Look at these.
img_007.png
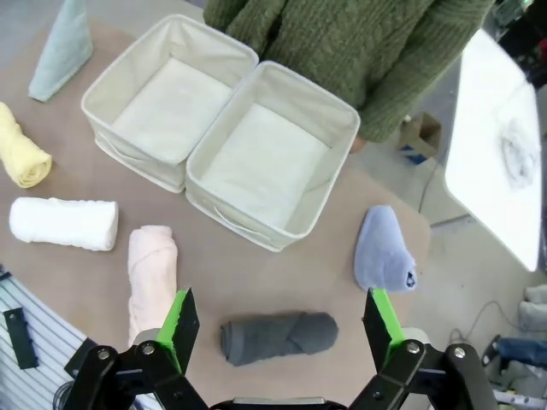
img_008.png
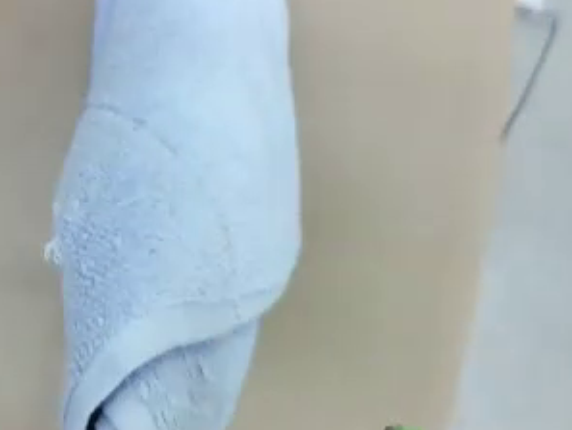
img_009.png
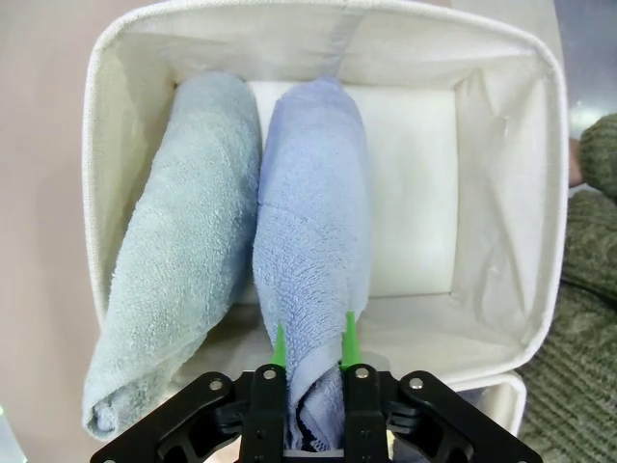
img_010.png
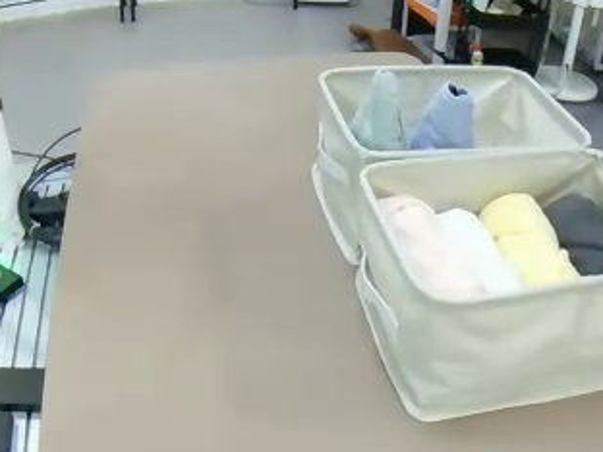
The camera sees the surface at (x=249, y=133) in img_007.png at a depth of 25.1 inches.
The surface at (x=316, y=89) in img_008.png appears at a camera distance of 12.5 inches.
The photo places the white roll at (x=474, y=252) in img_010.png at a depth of 25.7 inches.
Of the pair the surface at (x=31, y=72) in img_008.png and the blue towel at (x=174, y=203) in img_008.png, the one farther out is the surface at (x=31, y=72) in img_008.png.
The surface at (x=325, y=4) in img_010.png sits 169.0 inches from the camera.
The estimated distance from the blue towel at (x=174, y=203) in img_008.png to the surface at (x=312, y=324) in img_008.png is 6.0 inches.
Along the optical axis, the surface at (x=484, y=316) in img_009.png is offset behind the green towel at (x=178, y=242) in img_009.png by 3.8 inches.
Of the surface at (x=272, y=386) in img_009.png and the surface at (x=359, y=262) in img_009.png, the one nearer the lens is the surface at (x=272, y=386) in img_009.png.
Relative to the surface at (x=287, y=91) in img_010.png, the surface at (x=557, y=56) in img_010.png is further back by 90.0 inches.
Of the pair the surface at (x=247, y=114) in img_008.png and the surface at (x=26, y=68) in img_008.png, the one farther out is the surface at (x=26, y=68) in img_008.png.
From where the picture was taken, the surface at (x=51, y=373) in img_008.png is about 12.0 inches away.
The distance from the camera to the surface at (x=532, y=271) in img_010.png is 25.5 inches.
